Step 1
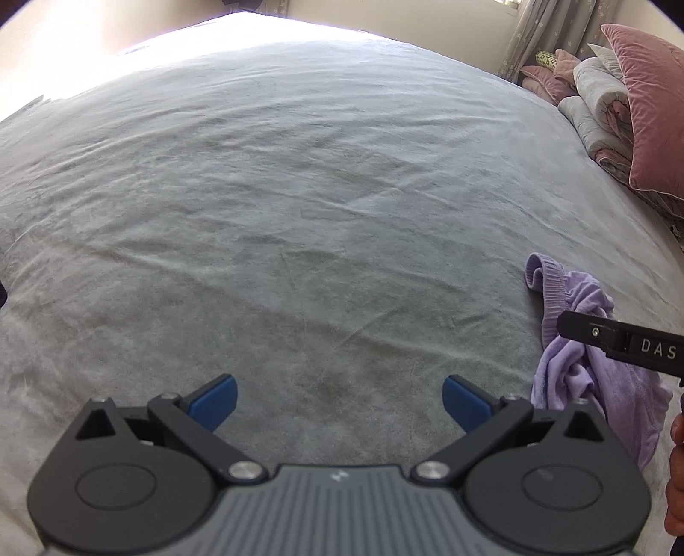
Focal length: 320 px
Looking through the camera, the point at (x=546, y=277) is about 239 millimetres away.
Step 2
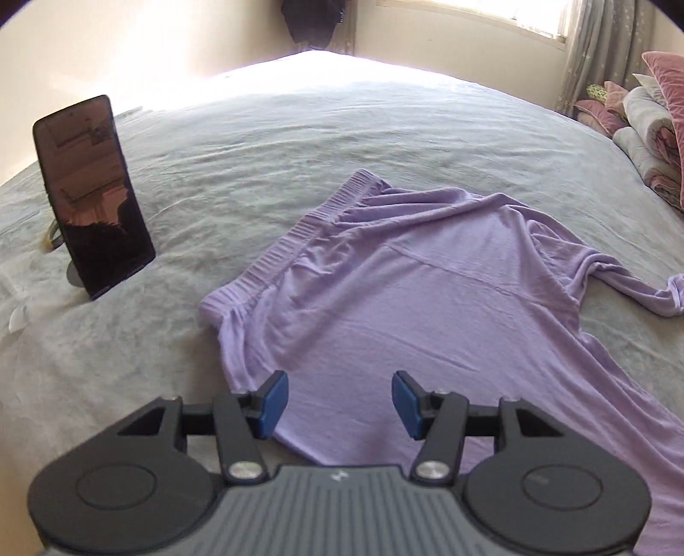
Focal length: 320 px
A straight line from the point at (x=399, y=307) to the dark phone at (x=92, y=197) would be 263 millimetres long.
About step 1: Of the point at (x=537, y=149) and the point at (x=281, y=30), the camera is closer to the point at (x=537, y=149).
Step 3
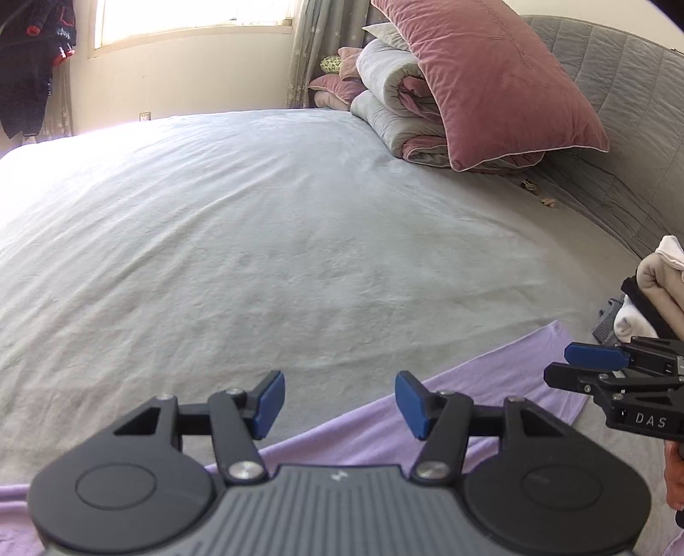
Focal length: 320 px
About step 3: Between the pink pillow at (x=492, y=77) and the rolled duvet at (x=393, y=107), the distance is 281 millimetres.
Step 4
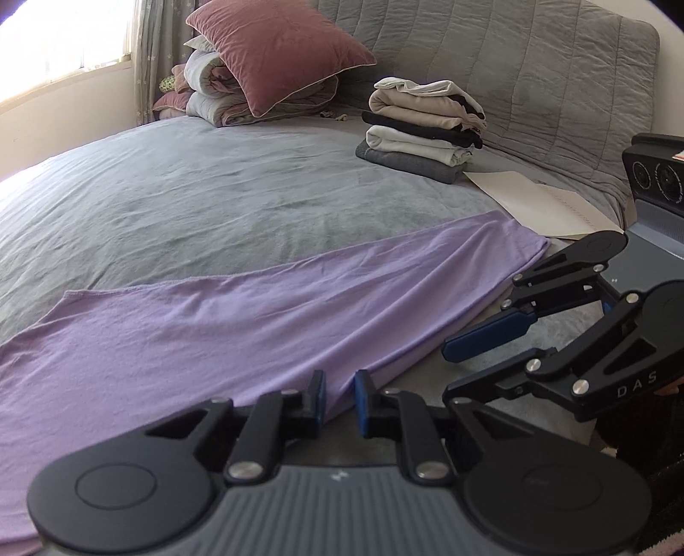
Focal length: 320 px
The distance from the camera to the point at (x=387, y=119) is 525 millimetres.
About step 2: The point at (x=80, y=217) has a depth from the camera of 192 millimetres.
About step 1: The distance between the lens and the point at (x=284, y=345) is 192 millimetres.
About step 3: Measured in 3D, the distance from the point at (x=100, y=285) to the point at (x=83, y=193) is 338 millimetres.
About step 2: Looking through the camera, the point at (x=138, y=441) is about 62 millimetres away.
